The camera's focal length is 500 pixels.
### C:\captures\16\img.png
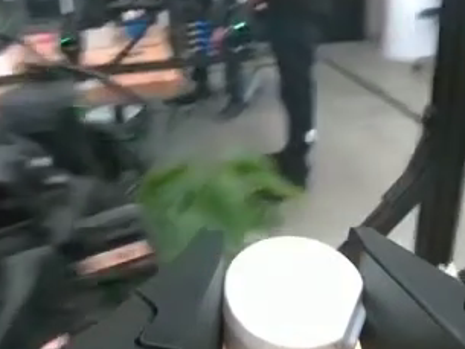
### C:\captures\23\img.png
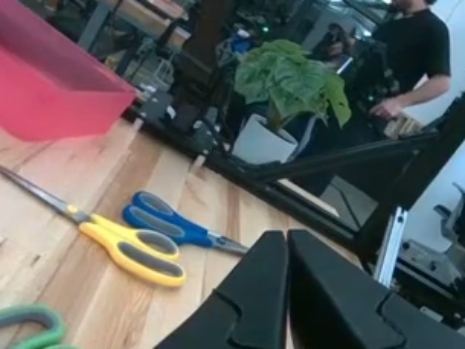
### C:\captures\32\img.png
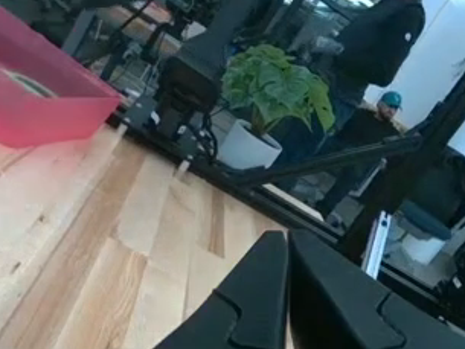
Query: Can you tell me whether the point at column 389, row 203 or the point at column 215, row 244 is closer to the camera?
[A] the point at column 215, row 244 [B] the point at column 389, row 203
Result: A
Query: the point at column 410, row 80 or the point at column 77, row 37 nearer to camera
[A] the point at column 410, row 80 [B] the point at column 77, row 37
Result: B
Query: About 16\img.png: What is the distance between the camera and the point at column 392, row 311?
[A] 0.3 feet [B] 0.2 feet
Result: A
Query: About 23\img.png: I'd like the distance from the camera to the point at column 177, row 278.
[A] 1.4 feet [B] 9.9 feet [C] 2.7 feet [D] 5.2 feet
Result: A
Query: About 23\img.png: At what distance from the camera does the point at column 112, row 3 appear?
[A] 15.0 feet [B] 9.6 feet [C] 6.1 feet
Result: C
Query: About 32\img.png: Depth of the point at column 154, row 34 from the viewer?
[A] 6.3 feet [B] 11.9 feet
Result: A
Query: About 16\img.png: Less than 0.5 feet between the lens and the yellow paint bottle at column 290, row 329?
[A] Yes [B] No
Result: A
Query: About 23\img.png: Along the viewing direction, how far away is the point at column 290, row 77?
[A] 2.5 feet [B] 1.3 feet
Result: A
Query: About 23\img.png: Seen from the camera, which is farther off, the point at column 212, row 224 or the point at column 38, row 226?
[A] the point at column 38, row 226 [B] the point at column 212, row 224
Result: B
